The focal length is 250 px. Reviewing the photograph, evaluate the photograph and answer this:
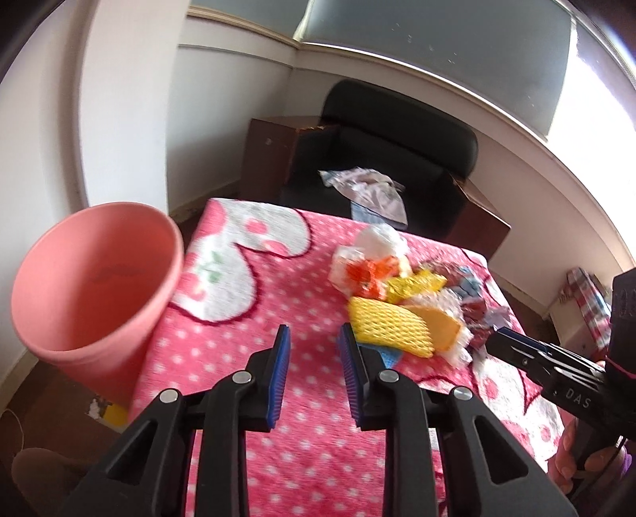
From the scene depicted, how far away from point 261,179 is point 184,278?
66.6 cm

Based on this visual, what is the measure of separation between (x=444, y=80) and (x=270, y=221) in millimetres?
1273

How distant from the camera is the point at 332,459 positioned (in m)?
0.14

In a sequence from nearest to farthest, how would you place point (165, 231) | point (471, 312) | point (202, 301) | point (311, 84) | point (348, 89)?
1. point (202, 301)
2. point (165, 231)
3. point (471, 312)
4. point (348, 89)
5. point (311, 84)

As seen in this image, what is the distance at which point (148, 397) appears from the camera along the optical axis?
0.420ft

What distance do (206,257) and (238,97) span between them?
1.14m

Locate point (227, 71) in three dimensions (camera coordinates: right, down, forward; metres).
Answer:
(-0.405, -0.893, 0.781)

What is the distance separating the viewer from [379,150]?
40.49 inches

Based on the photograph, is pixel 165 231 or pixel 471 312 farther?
pixel 471 312

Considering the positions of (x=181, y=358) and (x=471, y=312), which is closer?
(x=181, y=358)

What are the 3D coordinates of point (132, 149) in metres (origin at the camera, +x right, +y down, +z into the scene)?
(-0.489, -0.318, 0.451)

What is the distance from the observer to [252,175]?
0.80 meters

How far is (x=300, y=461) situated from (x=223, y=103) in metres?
1.27

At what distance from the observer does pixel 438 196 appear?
915 millimetres

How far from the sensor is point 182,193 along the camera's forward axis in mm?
1000

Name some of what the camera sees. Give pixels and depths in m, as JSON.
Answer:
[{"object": "pink blanket", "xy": [310, 449], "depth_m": 0.144}]

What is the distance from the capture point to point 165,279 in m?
0.18

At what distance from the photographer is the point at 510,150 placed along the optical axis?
2.981 ft
